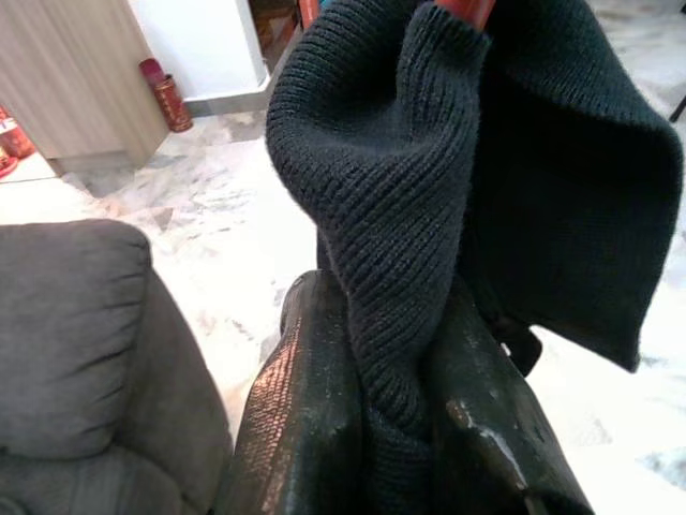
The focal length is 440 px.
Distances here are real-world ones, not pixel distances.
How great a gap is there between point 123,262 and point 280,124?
538 millimetres

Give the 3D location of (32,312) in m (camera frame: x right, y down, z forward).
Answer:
(-0.354, 0.061, 0.485)

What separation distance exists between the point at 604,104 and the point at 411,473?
65 millimetres

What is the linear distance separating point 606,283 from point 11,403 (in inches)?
22.23

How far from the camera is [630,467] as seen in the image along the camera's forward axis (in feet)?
2.390

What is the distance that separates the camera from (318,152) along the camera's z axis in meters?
0.064

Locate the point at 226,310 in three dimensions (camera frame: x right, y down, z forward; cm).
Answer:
(-30.3, 13.1, 109.4)

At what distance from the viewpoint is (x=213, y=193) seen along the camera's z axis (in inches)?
57.23

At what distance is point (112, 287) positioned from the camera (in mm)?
518

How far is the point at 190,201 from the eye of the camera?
1.445 m

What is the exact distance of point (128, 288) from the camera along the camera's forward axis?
0.534 metres

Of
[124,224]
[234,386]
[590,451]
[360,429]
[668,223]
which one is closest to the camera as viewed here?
[360,429]

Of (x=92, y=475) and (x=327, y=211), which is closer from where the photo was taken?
(x=327, y=211)

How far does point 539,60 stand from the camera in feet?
0.236

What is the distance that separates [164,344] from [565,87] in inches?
25.88

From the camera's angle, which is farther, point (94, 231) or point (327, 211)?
point (94, 231)

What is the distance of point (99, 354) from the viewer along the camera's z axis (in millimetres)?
491

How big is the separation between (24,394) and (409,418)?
0.540 metres

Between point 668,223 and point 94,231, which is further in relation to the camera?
point 94,231

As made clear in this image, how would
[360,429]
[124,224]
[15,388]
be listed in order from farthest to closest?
[124,224] > [15,388] > [360,429]

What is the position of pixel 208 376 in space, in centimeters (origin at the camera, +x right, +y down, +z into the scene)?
(-25.4, 21.5, 79.4)

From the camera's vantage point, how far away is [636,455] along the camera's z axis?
0.740 meters

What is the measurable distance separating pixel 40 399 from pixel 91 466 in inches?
4.14
